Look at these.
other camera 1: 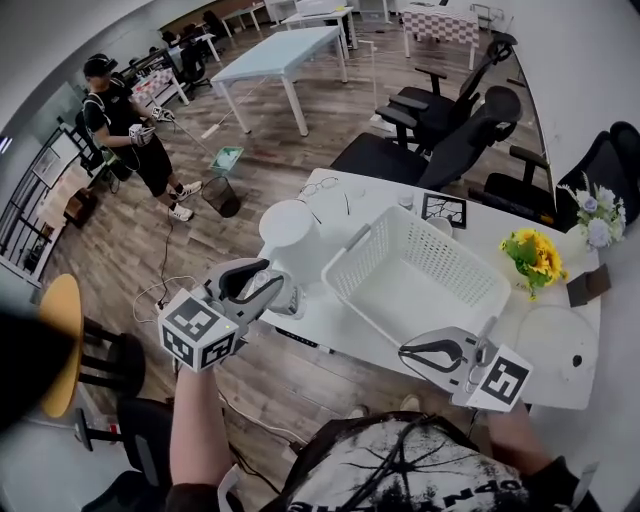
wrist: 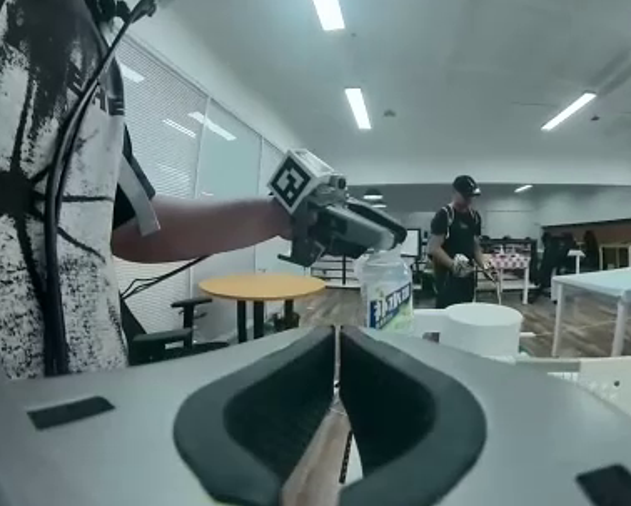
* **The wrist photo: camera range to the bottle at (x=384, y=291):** 0.29 metres
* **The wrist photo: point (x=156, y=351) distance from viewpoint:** 0.98 metres
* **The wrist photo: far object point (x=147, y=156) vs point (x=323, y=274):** Point (x=323, y=274)
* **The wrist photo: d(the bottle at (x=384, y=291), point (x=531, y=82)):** 4.93 metres
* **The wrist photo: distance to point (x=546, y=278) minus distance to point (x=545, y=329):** 0.77 metres
